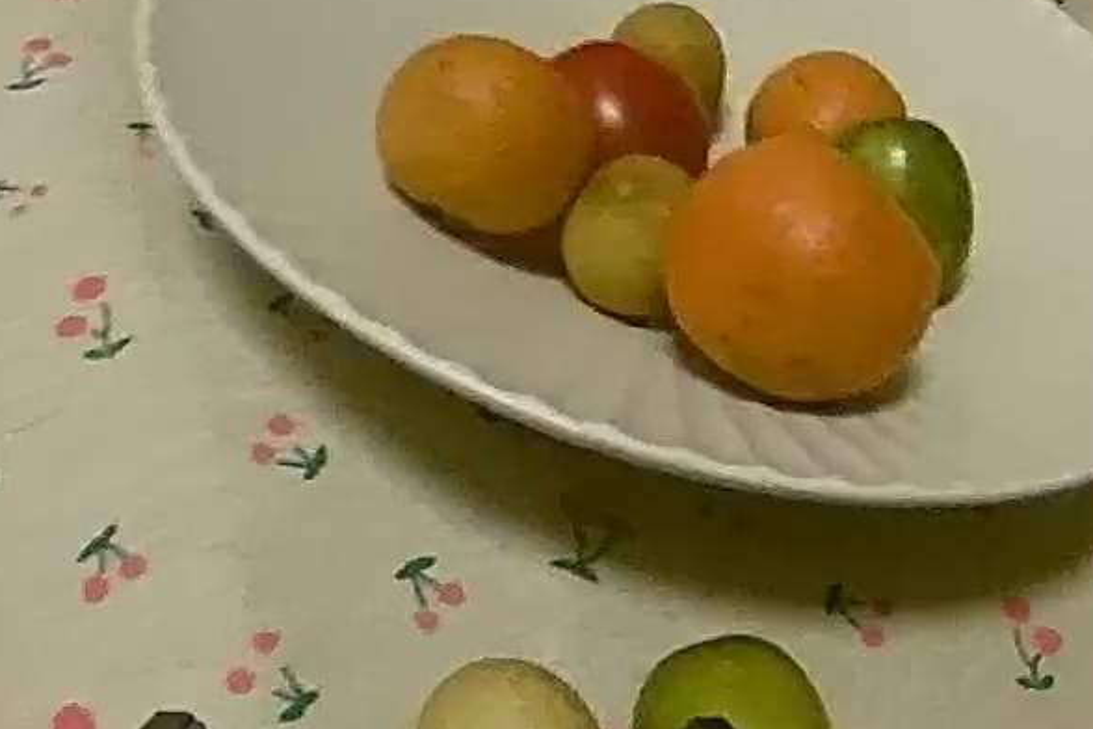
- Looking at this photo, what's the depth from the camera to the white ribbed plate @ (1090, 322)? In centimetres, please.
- 23.4 cm
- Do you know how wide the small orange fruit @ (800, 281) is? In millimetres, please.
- 42 mm
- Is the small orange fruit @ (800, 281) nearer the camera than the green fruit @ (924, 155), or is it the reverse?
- the small orange fruit
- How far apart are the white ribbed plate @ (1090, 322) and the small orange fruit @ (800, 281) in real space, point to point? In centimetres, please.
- 7.5 cm
